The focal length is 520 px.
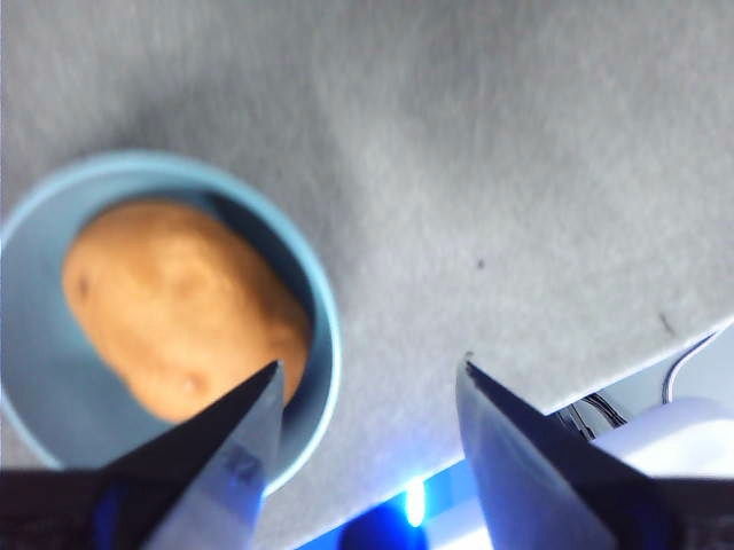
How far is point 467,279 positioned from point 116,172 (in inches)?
5.51

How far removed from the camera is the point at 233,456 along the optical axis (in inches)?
3.42

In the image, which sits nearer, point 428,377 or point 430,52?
point 430,52

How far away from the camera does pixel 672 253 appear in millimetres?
211

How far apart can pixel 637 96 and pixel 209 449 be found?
19.6 cm

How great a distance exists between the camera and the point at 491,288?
0.220m

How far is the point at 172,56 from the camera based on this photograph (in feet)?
0.687

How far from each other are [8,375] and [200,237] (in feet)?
0.267

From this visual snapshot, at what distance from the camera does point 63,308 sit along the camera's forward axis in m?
0.199

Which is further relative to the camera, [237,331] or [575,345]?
[575,345]

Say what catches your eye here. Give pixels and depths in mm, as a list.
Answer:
- bowl (39, 332): 193 mm
- potato (178, 303): 170 mm

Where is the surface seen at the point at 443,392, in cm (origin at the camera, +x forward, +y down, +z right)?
(23.3, 5.4, 3.0)

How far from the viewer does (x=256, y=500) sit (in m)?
0.096

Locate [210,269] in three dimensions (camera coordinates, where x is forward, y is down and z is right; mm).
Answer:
(176, -1, -56)

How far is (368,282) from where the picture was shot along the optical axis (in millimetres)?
224

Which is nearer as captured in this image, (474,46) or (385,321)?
(474,46)

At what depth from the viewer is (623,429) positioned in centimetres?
23.4

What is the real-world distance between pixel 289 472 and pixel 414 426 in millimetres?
71
